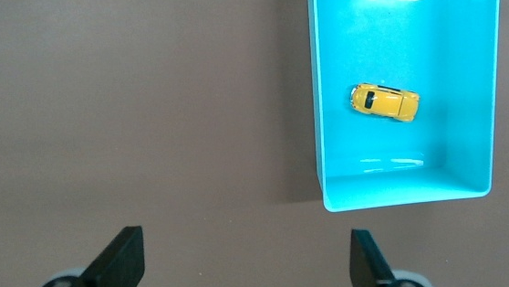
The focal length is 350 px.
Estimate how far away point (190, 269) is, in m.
0.598
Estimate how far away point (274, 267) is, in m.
0.607
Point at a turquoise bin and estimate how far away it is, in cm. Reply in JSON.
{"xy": [408, 26], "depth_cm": 54.6}
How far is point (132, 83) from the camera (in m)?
0.540
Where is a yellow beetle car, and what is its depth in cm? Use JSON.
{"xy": [371, 98], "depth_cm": 52.8}
